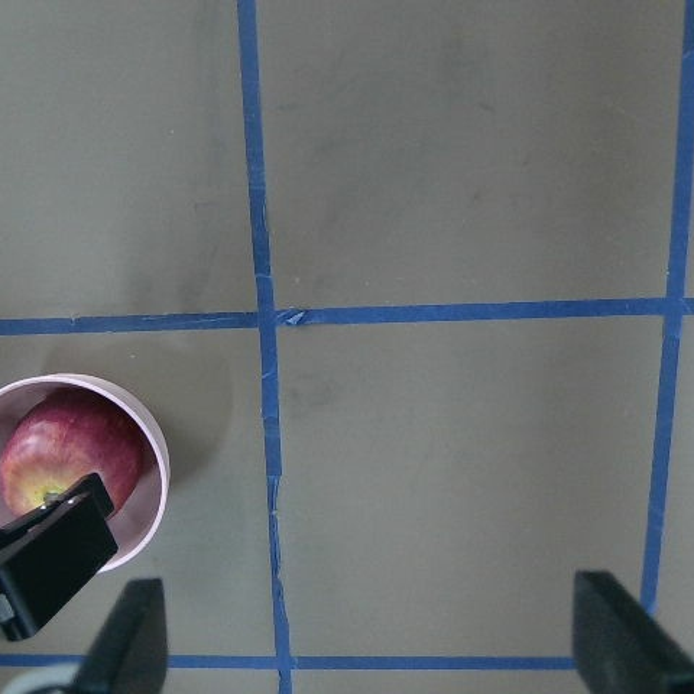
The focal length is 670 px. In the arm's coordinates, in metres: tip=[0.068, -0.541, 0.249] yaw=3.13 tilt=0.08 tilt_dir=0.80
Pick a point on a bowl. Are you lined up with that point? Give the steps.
Bowl: at (133, 524)
Spot straight below the gripper: (361, 378)
Gap right in the picture ≈ -0.134 m
Gap up in the picture ≈ -0.080 m
Picture right, in the arm's axes = (cos(yaw), sin(yaw)) = (cos(3.13), sin(3.13)) = (-1.000, 0.012)
Picture up, in the arm's axes = (-sin(yaw), cos(yaw)) = (-0.012, -1.000)
Move = gap right × picture right + gap up × picture up = -0.134 × (-1.000, 0.012) + (-0.080) × (-0.012, -1.000) = (0.135, 0.078) m
Goal = tip + move = (0.068, -0.541) + (0.135, 0.078) = (0.203, -0.463) m
Distance to move = √(0.135² + 0.078²) = 0.156 m
Lined up (within 0.02 m)? 0.156 ≥ 0.02, so no
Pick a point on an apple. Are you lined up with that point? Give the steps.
Apple: at (75, 434)
Spot straight below the gripper: (361, 378)
Gap right in the picture ≈ -0.152 m
Gap up in the picture ≈ -0.016 m
Picture right, in the arm's axes = (cos(yaw), sin(yaw)) = (cos(3.13), sin(3.13)) = (-1.000, 0.012)
Picture up, in the arm's axes = (-sin(yaw), cos(yaw)) = (-0.012, -1.000)
Move = gap right × picture right + gap up × picture up = -0.152 × (-1.000, 0.012) + (-0.016) × (-0.012, -1.000) = (0.152, 0.014) m
Goal = tip + move = (0.068, -0.541) + (0.152, 0.014) = (0.220, -0.527) m
Distance to move = √(0.152² + 0.014²) = 0.153 m
Lined up (within 0.02 m)? 0.153 ≥ 0.02, so no
